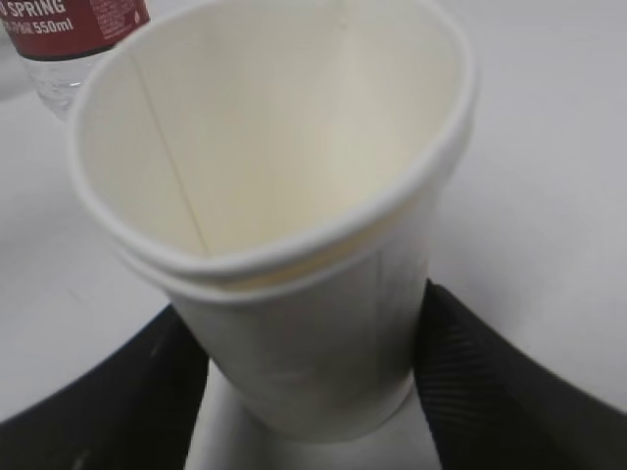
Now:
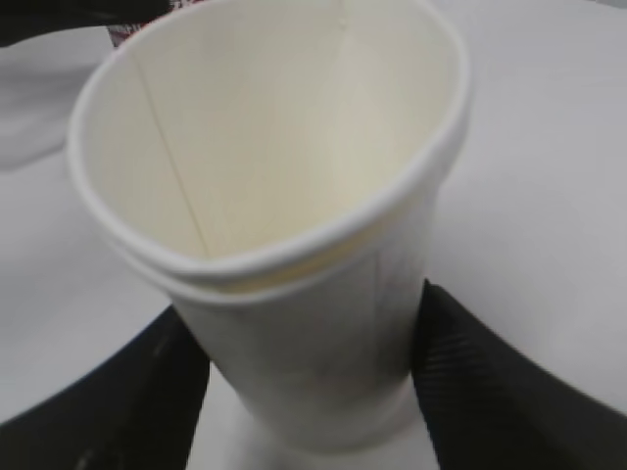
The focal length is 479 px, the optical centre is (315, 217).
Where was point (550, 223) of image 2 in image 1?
[508, 165]
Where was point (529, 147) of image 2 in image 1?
[485, 93]
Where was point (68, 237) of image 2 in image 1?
[7, 223]
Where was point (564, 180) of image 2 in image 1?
[521, 122]
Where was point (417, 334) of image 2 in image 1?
on the gripper
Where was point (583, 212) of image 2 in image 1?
[541, 151]
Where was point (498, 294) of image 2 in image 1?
[459, 238]
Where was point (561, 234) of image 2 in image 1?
[520, 174]
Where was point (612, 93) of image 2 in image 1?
[566, 34]
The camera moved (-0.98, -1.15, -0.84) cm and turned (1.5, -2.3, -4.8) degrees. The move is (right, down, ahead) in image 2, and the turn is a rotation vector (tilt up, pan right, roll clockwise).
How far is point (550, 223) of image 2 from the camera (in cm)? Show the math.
In image 1: (508, 165)
Lens distortion: small
Corrected for the turn = (508, 165) rotated by (-1.5, 2.3, 4.8) degrees = (534, 194)
Disparity in y = 194 - 223 = -29 px
Pixels from centre = 194 - 217 = -23 px
Depth = (focal length * move down - pixels from centre * move ahead) / disparity = (479 * (-1.15) - (-23) * (-0.84)) / (-29) = (-550.85 - 19.32) / (-29) = -570.17 / (-29) = 19.7 cm
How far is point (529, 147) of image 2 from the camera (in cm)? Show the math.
In image 1: (485, 93)
Lens distortion: small
Corrected for the turn = (485, 93) rotated by (-1.5, 2.3, 4.8) degrees = (515, 120)
Disparity in y = 120 - 147 = -27 px
Pixels from centre = 120 - 217 = -97 px
Depth = (focal length * move down - pixels from centre * move ahead) / disparity = (479 * (-1.15) - (-97) * (-0.84)) / (-27) = (-550.85 - 81.48) / (-27) = -632.33 / (-27) = 23.4 cm
